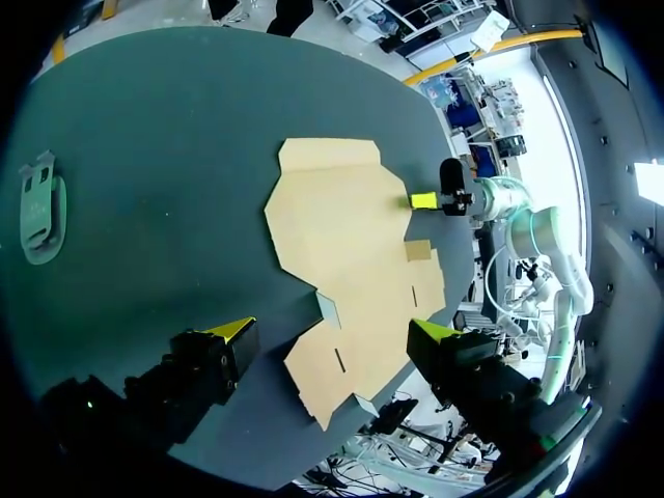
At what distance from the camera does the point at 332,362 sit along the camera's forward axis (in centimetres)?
25.1

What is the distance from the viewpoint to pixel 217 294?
0.584 ft

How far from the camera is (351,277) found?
283mm

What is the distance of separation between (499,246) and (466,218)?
36.61 inches

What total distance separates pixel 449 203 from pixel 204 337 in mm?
402

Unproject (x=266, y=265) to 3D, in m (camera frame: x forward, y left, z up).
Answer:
(0.213, 0.068, -0.022)

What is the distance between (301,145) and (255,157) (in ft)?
0.204

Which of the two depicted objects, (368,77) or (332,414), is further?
(368,77)

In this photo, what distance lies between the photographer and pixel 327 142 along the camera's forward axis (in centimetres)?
27.6

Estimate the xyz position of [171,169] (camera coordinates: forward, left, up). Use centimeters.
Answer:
(15.5, 15.1, 6.9)

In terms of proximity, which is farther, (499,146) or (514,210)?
(499,146)

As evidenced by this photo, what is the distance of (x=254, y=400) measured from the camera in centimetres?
18.1

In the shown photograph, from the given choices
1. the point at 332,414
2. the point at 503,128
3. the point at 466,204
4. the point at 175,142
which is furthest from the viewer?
the point at 503,128

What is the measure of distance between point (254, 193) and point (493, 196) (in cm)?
43.3

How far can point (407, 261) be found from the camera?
37.3 centimetres

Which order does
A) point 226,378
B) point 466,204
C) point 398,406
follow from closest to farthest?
point 226,378 < point 466,204 < point 398,406

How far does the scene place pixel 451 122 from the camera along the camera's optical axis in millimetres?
3340

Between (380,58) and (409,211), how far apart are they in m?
2.902

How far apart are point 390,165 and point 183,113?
337 millimetres

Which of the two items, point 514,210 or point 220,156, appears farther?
point 514,210

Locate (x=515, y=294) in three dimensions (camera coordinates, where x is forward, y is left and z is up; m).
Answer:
(2.948, -3.353, -0.945)

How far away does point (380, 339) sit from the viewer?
31.3cm

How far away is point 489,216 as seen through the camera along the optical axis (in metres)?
0.376
